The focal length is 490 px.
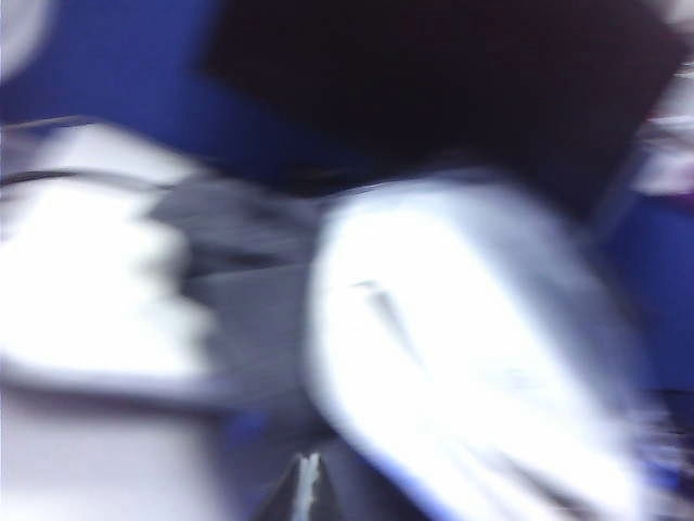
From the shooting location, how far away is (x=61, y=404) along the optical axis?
0.30 meters

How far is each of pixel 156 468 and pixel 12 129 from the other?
0.50 metres

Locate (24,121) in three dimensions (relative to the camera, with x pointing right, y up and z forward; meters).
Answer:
(-0.404, 0.172, 0.602)

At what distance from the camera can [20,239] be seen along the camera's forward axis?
338mm

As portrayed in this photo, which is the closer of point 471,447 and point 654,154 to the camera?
point 471,447

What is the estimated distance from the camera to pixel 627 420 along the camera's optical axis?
393 millimetres

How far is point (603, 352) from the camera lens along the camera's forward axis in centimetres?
40.7

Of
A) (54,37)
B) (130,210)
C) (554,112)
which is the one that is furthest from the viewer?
(554,112)

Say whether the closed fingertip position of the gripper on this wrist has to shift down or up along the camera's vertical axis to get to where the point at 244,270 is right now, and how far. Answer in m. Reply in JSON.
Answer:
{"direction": "up", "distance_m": 0.032}

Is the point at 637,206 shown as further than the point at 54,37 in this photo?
Yes

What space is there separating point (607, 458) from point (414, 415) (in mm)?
172

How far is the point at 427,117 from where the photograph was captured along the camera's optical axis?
2.060 ft

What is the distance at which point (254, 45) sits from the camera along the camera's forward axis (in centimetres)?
53.1

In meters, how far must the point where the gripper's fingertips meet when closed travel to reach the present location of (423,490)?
0.18

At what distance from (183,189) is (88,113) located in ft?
1.15

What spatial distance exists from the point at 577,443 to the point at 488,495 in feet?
0.33

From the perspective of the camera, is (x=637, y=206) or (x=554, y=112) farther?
(x=637, y=206)

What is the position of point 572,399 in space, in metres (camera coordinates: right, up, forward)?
(0.152, -0.097, 0.348)

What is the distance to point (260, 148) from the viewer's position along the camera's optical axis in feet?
2.28

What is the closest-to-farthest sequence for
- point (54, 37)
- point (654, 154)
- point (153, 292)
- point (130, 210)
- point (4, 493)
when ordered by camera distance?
point (4, 493) < point (153, 292) < point (130, 210) < point (54, 37) < point (654, 154)

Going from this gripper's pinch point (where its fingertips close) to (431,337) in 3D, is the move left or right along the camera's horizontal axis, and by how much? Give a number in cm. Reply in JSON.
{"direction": "right", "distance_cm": 5.3}

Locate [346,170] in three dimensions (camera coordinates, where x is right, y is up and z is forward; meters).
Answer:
(-0.013, 0.123, 0.666)

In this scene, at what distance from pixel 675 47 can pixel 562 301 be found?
490mm

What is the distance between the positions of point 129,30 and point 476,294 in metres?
0.52

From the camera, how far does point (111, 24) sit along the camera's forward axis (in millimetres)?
577

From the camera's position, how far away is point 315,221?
0.36 metres

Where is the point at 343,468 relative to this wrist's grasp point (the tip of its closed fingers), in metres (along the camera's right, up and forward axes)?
(0.003, -0.064, 0.150)
